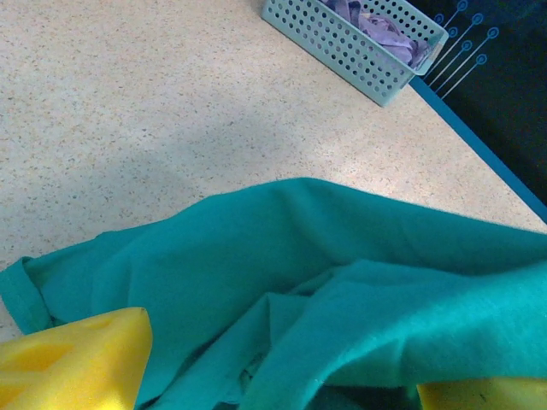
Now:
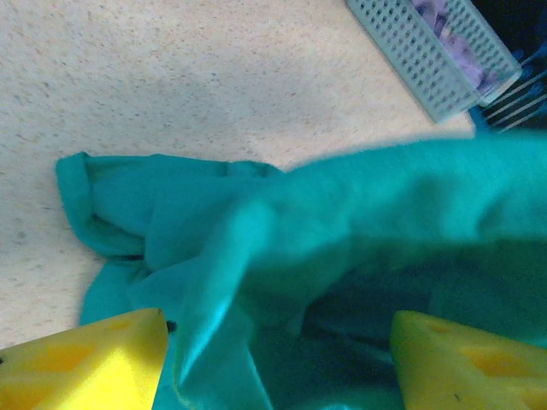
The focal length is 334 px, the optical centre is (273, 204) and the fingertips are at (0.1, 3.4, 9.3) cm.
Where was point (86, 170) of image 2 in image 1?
[29, 276]
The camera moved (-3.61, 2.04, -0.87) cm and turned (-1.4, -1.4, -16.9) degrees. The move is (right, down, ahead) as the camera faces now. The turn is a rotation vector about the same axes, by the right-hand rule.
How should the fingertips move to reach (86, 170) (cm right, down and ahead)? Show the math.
Match in image 1: (29, 276)
Lens distortion: small
Without the rotation = (29, 276) rotated by (1.4, 1.4, 16.9) degrees = (33, 195)
Parallax in x = 33 - 86 = -53 px
Pixels from centre = 33 - 273 = -240 px
Depth = (focal length * move right - pixels from centre * move ahead) / parallax = (334 * (-3.61) - (-240) * (-0.87)) / (-53) = (-1205.74 - 208.8) / (-53) = -1414.54 / (-53) = 26.7 cm
Right of the camera ~ -15.1 cm
Down from the camera ~ -2.8 cm
From the fingertips = (right, down, depth) - fingertips = (-15.1, -2.8, 26.7) - (0.1, 3.4, 9.3) = (-15.2, -6.2, 17.4) cm
Between the fingers? no
